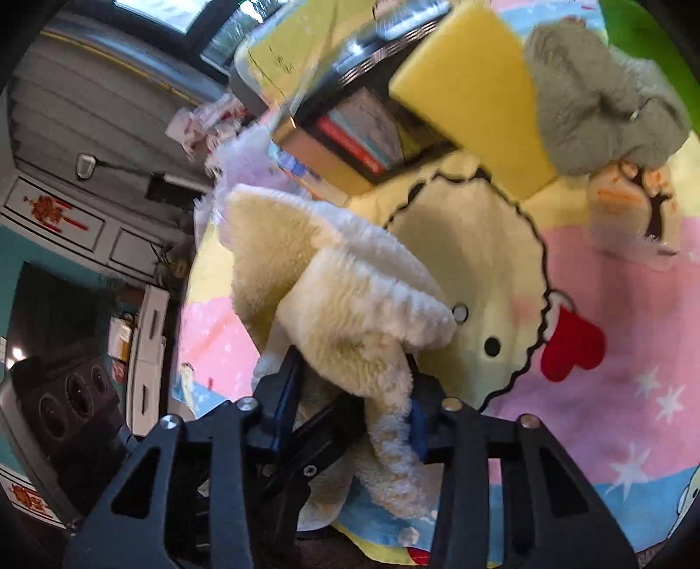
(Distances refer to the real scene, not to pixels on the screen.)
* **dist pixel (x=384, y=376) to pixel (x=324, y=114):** 6.0 inches
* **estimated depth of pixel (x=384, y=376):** 3.5 inches
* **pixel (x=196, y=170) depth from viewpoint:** 50.8 inches
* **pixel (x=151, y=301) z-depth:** 64.4 inches
